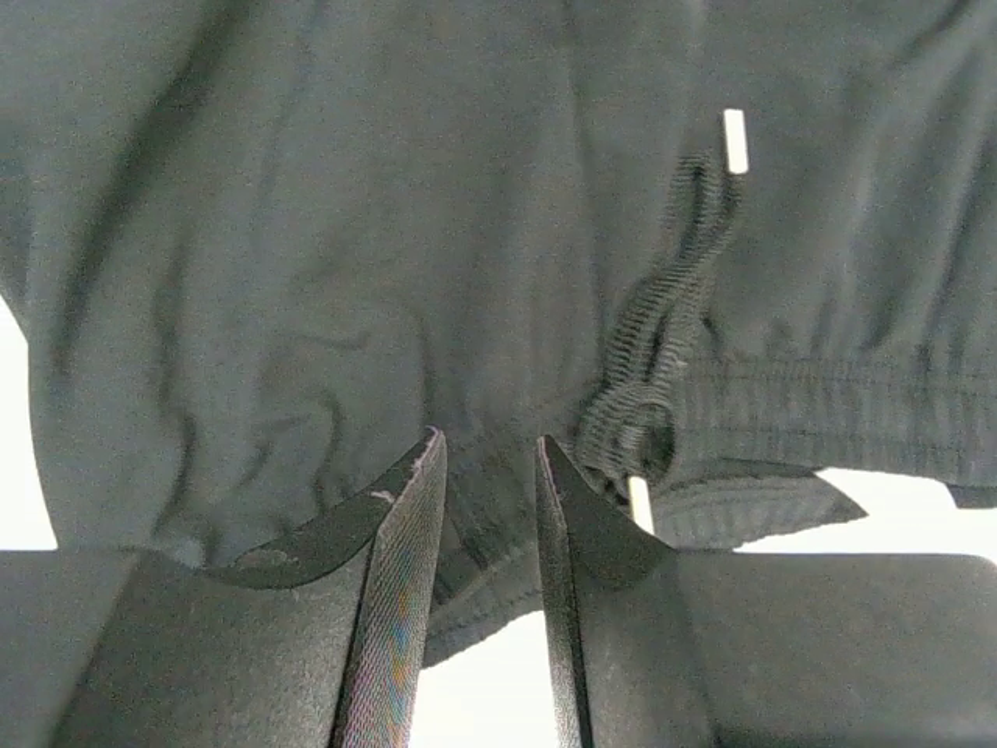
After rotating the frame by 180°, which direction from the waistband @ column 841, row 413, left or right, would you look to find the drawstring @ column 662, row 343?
Right
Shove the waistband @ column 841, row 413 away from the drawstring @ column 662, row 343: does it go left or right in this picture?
Right
